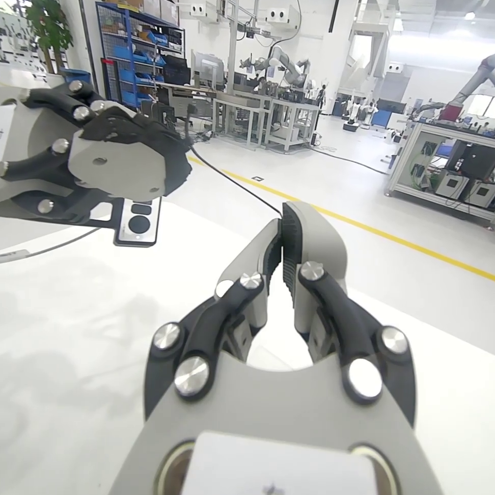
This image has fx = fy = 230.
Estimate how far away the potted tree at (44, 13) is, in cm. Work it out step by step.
Real size ≈ 53.0 cm
Endpoints: (29, 21), (60, 7)
Size in pixels = sqrt((60 - 29)^2 + (21 - 7)^2) = 34 px
Distance from the camera = focal length * real size / size in pixels = 230 * 53.0 / 34 = 358.5 cm
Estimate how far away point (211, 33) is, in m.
4.504
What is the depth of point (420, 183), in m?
2.844
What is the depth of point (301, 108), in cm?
389.9
